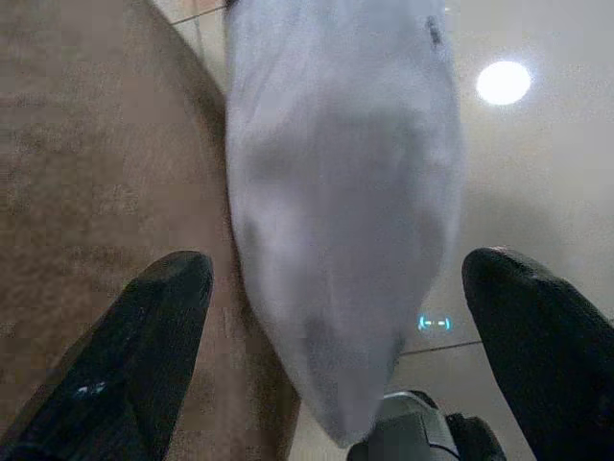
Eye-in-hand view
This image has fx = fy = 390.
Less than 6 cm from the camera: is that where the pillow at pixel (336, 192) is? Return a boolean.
false
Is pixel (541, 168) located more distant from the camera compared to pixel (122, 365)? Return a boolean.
true
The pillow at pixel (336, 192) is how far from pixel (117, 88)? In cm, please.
12.7 cm
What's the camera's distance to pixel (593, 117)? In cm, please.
46.6 cm
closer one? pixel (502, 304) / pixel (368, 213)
pixel (502, 304)
